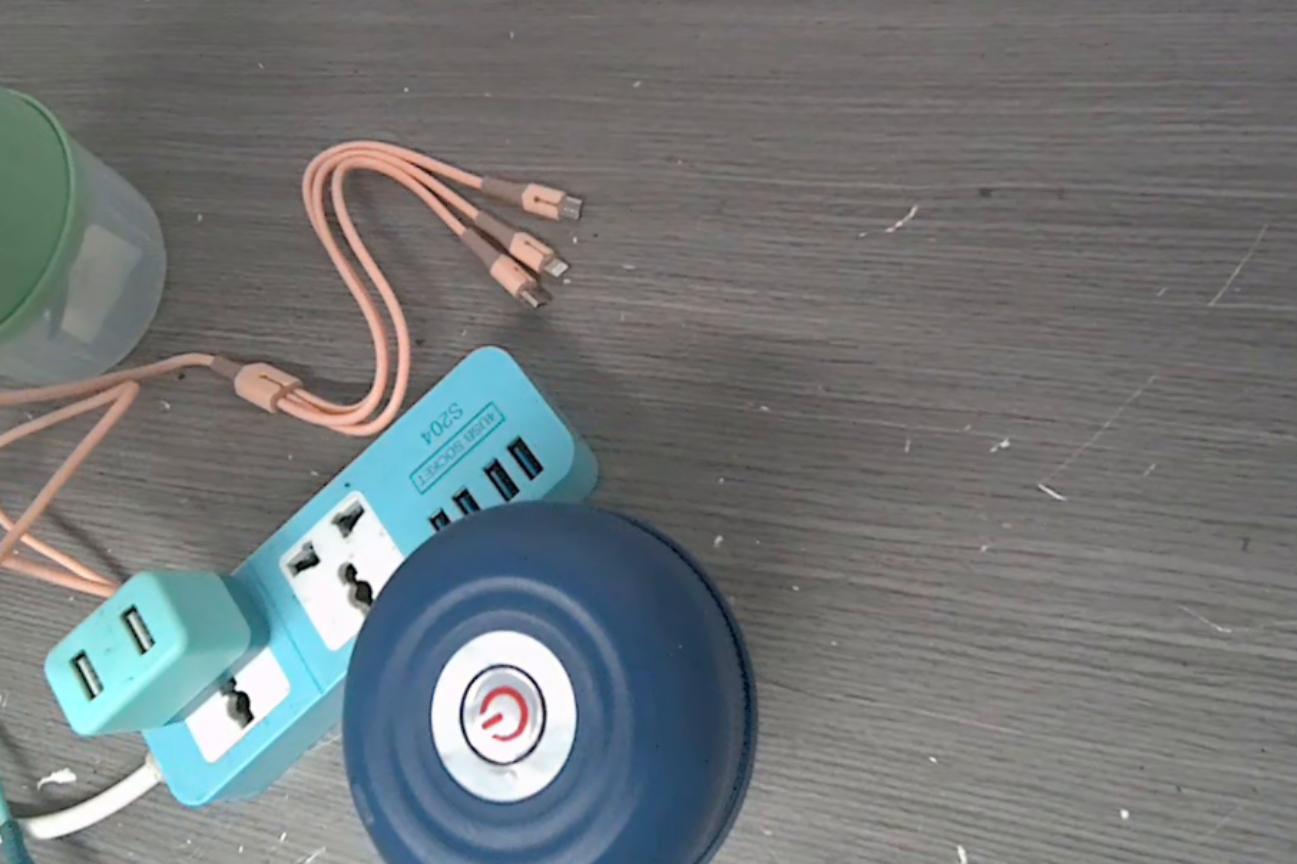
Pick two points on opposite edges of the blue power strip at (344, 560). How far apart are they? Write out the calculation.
Actual size ≈ 13.5 cm
Edges: (164, 711), (540, 397)
Size in pixels = √((540 − 164)² + (711 − 397)²) = 490 px
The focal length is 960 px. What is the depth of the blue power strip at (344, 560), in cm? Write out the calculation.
Distance = focal length × actual size / size in pixels = 960 × 13.5 / 490 = 26.4 cm
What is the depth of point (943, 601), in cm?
27.5
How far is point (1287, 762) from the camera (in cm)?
24.5
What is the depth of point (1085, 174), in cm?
29.2
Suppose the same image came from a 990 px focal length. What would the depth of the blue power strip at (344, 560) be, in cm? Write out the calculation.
Distance = focal length × actual size / size in pixels = 990 × 13.5 / 490 = 27.3 cm
